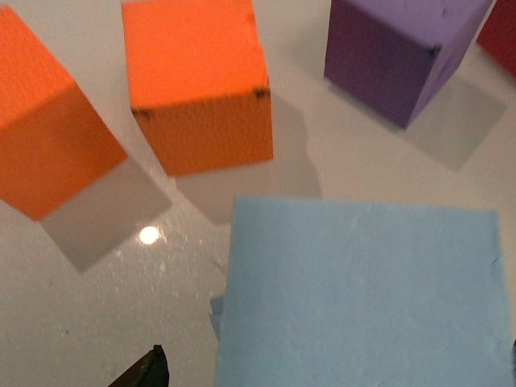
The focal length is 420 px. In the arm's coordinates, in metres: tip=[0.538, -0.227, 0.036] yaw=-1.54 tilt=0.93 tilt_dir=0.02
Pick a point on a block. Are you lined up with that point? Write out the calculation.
Block: pixel (32, 142)
Spot straight below the gripper: (326, 342)
Offset right in the picture ≈ -0.117 m
Offset up in the picture ≈ 0.092 m
Picture right, in the arm's axes = (cos(yaw), sin(yaw)) = (cos(-1.54), sin(-1.54)) = (0.031, -1.000)
Picture up, in the arm's axes = (-sin(yaw), cos(yaw)) = (1.000, 0.031)
Move = offset right × picture right + offset up × picture up = -0.117 × (0.031, -1.000) + 0.092 × (1.000, 0.031) = (0.088, 0.120) m
New position = tip + move = (0.538, -0.227) + (0.088, 0.120) = (0.626, -0.107) m
Distance to move = √(0.088² + 0.120²) = 0.149 m
Lined up (within 0.02 m)? 0.149 ≥ 0.02, so no
